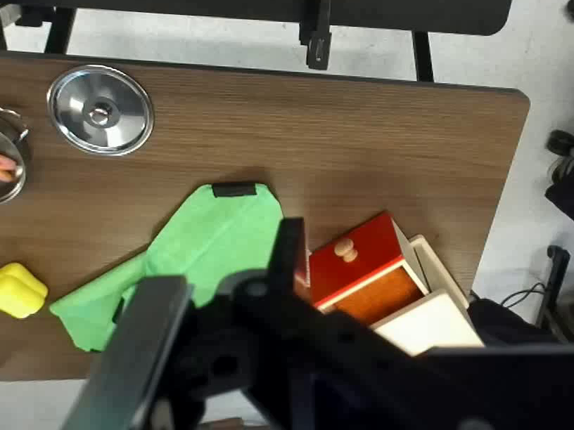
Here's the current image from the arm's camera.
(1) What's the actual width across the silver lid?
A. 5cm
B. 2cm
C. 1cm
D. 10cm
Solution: D. 10cm
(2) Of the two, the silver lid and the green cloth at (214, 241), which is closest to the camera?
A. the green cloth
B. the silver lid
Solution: B. the silver lid
